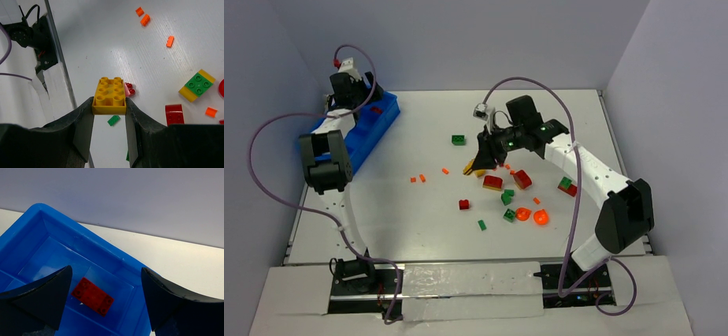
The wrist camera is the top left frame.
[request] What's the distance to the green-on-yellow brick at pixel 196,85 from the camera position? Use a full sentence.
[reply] From the viewpoint of this photo, the green-on-yellow brick at pixel 196,85 is 23.8 centimeters away.
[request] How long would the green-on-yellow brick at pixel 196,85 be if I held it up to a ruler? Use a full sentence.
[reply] A ruler laid along the green-on-yellow brick at pixel 196,85 would read about 6.1 centimeters.
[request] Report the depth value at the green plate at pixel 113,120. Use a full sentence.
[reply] Seen from the camera, the green plate at pixel 113,120 lies at a depth of 35.5 centimeters.
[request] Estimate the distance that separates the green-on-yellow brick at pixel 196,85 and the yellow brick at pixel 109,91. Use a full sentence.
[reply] Taking depth into account, the green-on-yellow brick at pixel 196,85 and the yellow brick at pixel 109,91 are 17.4 centimeters apart.
